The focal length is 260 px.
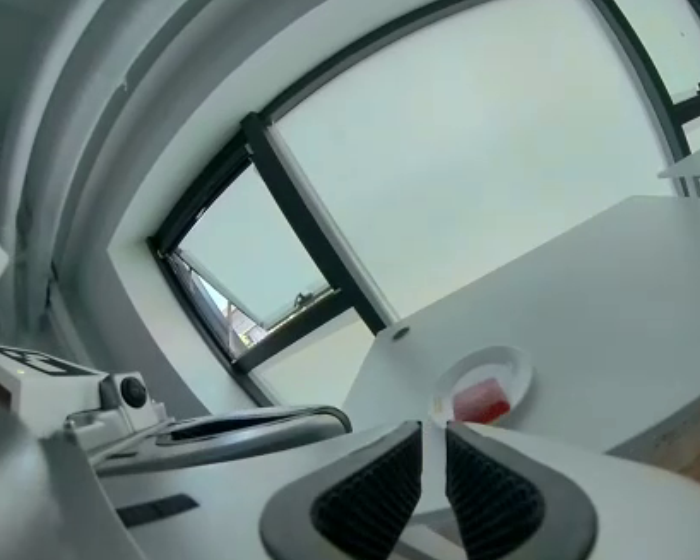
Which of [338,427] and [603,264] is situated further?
[603,264]

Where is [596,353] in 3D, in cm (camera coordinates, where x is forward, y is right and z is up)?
(19.5, 26.7, -8.4)

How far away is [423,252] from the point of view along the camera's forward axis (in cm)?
104.2

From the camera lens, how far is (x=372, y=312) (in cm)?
108.1

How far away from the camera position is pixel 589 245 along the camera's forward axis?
0.393 meters

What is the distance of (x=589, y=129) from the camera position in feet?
2.238

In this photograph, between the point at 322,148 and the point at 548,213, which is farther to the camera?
the point at 322,148

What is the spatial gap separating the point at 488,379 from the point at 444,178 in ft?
2.889

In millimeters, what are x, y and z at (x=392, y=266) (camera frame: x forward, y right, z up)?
(1099, 179, 59)

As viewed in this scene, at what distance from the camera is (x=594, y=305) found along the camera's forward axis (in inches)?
9.96

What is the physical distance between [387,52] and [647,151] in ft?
4.073

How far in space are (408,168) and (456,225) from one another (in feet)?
0.989

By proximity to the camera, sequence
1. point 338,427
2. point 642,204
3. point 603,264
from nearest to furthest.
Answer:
point 338,427 < point 603,264 < point 642,204

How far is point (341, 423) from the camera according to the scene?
0.107 m

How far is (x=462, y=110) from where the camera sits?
33.62 inches

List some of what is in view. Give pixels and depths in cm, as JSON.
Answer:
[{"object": "plate", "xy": [504, 365], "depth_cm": 29.5}]

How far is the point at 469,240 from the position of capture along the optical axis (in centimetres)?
97.0

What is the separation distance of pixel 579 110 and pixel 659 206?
0.713 meters
